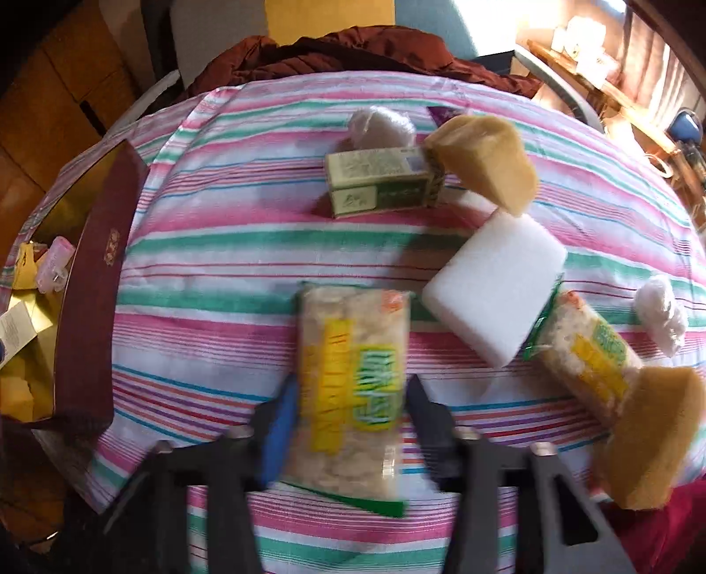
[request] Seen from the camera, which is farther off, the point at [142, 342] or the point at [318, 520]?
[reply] the point at [142, 342]
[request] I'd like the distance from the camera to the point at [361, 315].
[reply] 121 mm
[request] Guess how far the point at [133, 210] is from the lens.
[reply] 188 mm
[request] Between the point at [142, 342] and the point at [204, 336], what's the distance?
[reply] 54 mm
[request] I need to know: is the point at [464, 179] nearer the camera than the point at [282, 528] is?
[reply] no
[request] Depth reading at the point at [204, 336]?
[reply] 142 mm
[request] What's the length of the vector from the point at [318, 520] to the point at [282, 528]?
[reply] 20 mm
